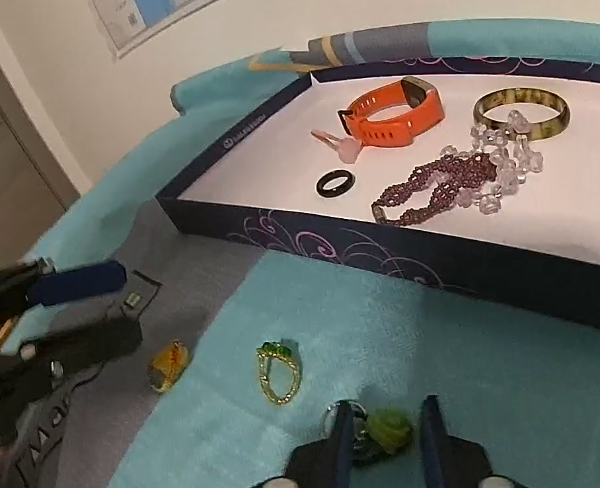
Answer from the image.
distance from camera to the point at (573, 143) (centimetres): 18.4
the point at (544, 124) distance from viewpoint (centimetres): 19.0
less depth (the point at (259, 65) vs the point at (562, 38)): point at (562, 38)
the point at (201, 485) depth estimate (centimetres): 13.1
